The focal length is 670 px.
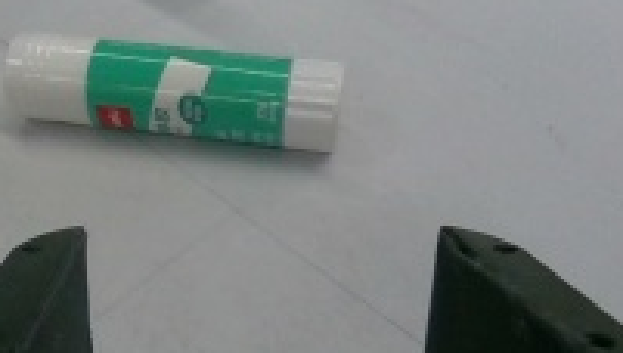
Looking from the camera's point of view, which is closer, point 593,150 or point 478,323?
point 478,323

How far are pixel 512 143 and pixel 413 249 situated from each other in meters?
0.052

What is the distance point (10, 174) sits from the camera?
186 mm

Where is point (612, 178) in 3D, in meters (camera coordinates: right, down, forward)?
(0.082, 0.001, 0.203)

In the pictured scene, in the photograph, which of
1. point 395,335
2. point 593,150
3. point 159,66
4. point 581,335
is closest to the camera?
point 581,335

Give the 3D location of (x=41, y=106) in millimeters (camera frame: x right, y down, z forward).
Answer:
(-79, -21, 190)

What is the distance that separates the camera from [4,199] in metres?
0.179

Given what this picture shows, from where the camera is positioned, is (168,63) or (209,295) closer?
(209,295)

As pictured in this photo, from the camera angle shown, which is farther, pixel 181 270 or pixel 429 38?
pixel 429 38

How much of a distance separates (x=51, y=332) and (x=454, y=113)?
0.537ft

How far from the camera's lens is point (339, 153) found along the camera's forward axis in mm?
201

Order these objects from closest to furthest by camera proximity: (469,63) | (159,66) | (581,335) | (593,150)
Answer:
(581,335) < (159,66) < (593,150) < (469,63)

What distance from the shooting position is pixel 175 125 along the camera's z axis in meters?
0.190

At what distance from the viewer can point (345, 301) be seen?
6.53 inches

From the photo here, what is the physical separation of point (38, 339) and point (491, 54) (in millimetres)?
199

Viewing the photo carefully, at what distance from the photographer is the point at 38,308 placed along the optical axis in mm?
73

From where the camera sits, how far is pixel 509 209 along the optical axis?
7.55 inches

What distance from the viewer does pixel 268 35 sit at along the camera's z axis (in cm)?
24.0

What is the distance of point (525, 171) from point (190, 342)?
10.7cm

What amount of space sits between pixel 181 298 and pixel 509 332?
9.6cm

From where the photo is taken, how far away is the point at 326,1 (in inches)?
10.09

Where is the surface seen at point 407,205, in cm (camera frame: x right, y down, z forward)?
(2.5, 0.8, 18.9)

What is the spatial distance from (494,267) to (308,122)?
0.335ft
